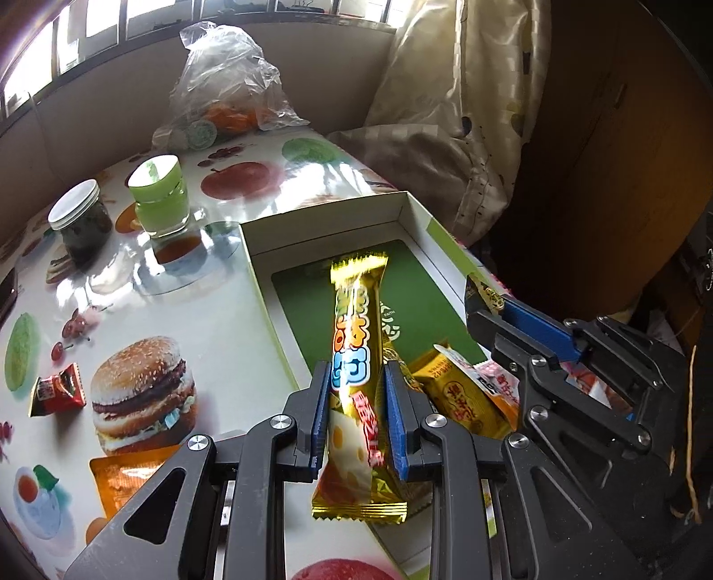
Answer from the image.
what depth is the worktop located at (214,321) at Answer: 173 mm
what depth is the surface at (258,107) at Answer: 286 mm
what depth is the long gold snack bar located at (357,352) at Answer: 112 mm
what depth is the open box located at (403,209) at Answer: 240 mm
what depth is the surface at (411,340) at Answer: 185 mm
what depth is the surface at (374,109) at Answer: 520 mm
